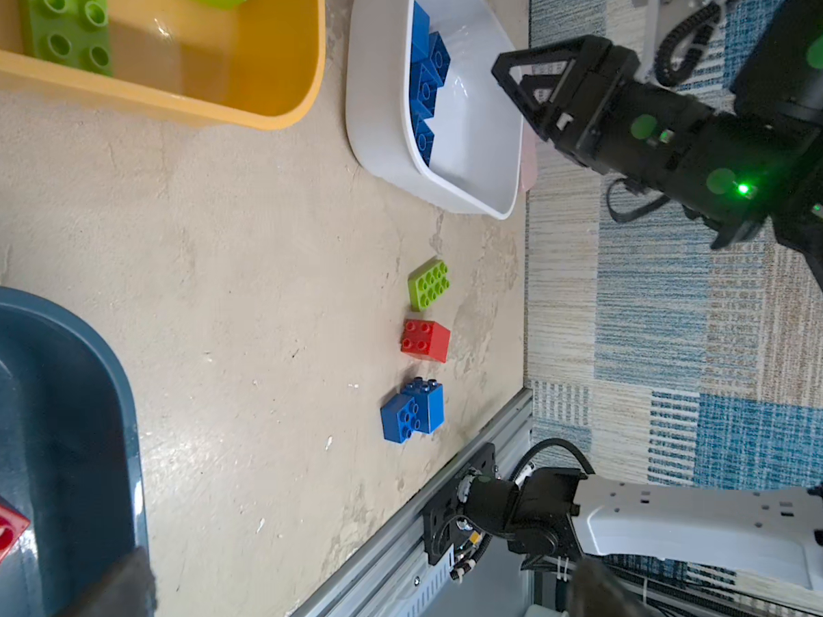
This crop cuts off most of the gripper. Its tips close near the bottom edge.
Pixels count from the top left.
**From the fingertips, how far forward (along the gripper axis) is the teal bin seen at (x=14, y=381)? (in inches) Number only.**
3.8

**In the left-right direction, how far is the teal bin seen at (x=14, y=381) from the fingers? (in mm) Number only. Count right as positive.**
-146

